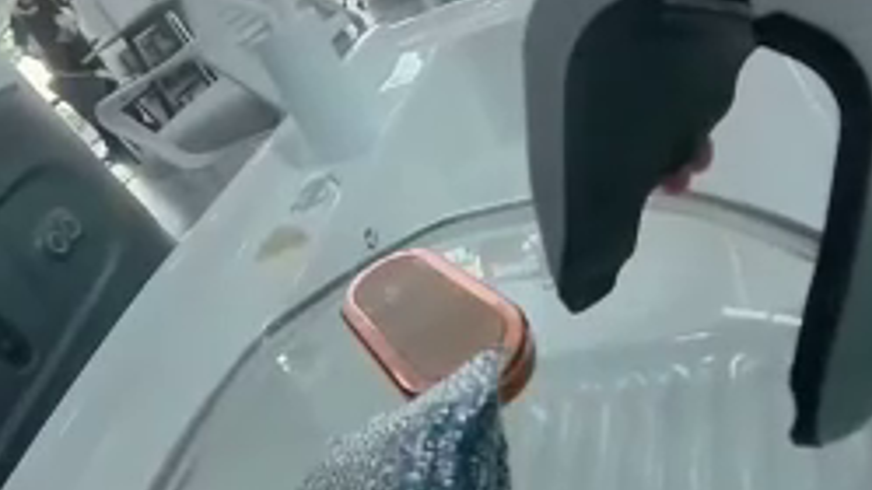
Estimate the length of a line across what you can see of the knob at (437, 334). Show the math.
Physical size ~ 3.6 cm
Endpoints: (392, 380), (489, 284)
Size in pixels = sqrt((489 - 392)**2 + (380 - 284)**2) = 136 px
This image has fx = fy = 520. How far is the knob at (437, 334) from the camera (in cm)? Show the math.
Depth = focal length * physical size / size in pixels = 520 * 3.6 / 136 = 13.8 cm
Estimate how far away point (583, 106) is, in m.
0.14
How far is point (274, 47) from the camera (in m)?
0.39
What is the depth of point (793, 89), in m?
0.26
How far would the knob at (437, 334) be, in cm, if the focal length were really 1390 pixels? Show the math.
Depth = focal length * physical size / size in pixels = 1390 * 3.6 / 136 = 36.8 cm
